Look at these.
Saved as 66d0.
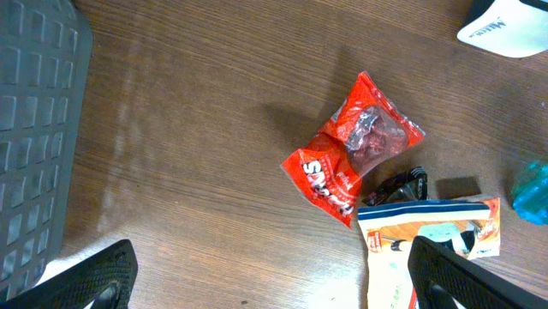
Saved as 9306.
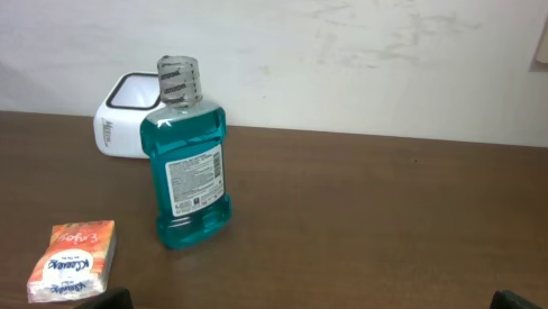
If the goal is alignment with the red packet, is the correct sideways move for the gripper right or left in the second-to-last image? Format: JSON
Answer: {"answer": "right"}
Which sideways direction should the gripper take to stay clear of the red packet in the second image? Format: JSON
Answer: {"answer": "right"}
